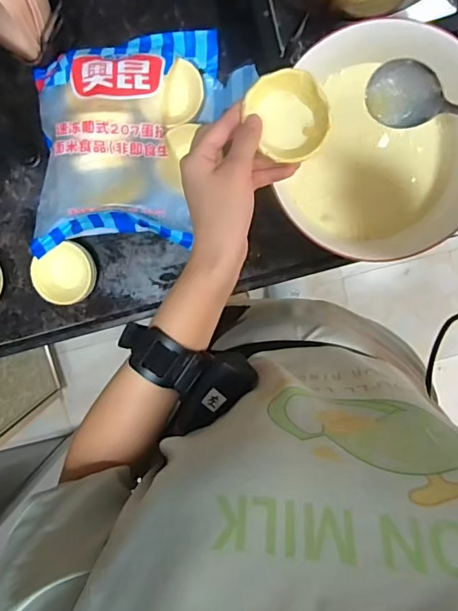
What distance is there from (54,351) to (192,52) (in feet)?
3.143

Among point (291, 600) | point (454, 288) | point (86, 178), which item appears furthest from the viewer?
point (454, 288)

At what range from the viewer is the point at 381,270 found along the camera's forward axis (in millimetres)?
1336

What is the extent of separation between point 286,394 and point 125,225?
0.305 meters

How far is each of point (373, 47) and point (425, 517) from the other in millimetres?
386

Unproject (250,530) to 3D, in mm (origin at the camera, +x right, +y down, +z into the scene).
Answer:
(9, 99, 207)

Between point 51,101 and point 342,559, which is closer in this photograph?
point 342,559

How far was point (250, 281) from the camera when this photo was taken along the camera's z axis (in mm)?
547

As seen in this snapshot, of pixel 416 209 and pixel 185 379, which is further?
pixel 416 209

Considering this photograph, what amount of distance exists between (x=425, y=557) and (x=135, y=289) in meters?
0.420

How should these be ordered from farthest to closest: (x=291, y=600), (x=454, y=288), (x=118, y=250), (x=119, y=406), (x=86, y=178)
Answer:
(x=454, y=288)
(x=118, y=250)
(x=86, y=178)
(x=119, y=406)
(x=291, y=600)

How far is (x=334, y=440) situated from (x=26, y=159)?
46.2cm

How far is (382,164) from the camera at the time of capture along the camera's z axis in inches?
18.91

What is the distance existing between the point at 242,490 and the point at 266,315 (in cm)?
31.3

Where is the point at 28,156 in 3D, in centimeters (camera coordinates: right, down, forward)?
(-22.6, -16.8, 53.0)

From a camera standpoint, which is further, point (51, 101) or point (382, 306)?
point (382, 306)

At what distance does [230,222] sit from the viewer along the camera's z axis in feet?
1.107

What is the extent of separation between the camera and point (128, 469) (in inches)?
13.78

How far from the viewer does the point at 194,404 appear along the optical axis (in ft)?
1.172

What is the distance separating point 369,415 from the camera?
11.45 inches

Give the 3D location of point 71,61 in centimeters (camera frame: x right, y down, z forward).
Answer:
(-15.8, -24.4, 47.3)

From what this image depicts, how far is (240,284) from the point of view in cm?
54.8

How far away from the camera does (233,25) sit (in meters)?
0.509
